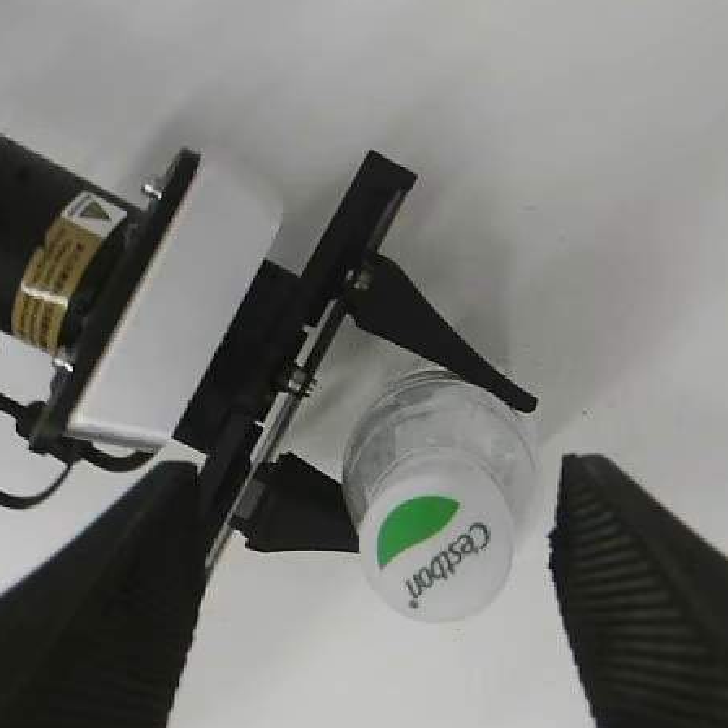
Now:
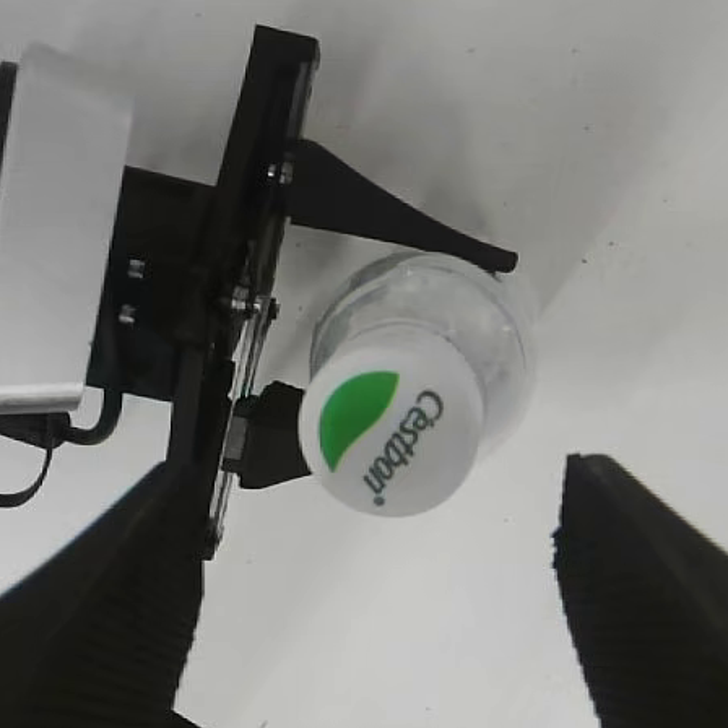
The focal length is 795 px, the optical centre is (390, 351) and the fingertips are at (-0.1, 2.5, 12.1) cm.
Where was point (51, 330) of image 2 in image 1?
[159, 382]
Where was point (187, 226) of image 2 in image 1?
[268, 306]
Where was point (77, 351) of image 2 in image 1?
[174, 405]
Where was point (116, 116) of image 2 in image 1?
[266, 219]
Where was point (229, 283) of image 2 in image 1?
[290, 363]
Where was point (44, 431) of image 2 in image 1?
[69, 447]
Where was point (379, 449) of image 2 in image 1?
[426, 561]
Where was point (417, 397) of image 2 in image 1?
[470, 527]
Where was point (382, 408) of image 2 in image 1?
[438, 528]
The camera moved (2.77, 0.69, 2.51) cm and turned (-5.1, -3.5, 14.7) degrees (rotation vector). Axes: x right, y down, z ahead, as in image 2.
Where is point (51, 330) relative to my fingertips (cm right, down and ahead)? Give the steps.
In image 1: (159, 382)
Lens distortion: small
With the camera's turn undone = (159, 382) rotated by (5.1, 3.5, -14.7) degrees = (217, 362)
Shift in x = 217 - 51 = 166 px
Pixels from centre = 217 - 390 = -173 px
Depth = (focal length * move right - pixels from centre * move ahead) / shift = (795 * 2.77 - (-173) * 2.51) / 166 = (2202.15 - (-434.23)) / 166 = 2636.38 / 166 = 15.9 cm
Right of the camera = (x - centre x) * depth / focal length = (51 - 390) * 15.9 / 795 = -6.8 cm
Down from the camera = (y - centre y) * depth / focal length = (330 - 351) * 15.9 / 795 = -0.4 cm
Offset = (right, down, depth) - fingertips = (-6.8, -0.4, 15.9) - (-0.1, 2.5, 12.1) = (-6.7, -2.9, 3.8) cm
Between the fingers? no
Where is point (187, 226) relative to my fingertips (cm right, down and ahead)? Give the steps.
In image 1: (268, 306)
Lens distortion: small
With the camera's turn undone = (268, 306) rotated by (5.1, 3.5, -14.7) degrees = (300, 262)
Shift in x = 300 - 187 = 113 px
Pixels from centre = 300 - 390 = -90 px
Depth = (focal length * move right - pixels from centre * move ahead) / shift = (795 * 2.77 - (-90) * 2.51) / 113 = (2202.15 - (-225.9)) / 113 = 2428.05 / 113 = 21.5 cm
Right of the camera = (x - centre x) * depth / focal length = (187 - 390) * 21.5 / 795 = -5.5 cm
Down from the camera = (y - centre y) * depth / focal length = (226 - 351) * 21.5 / 795 = -3.4 cm
Offset = (right, down, depth) - fingertips = (-5.5, -3.4, 21.5) - (-0.1, 2.5, 12.1) = (-5.4, -5.9, 9.4) cm
Between the fingers? no
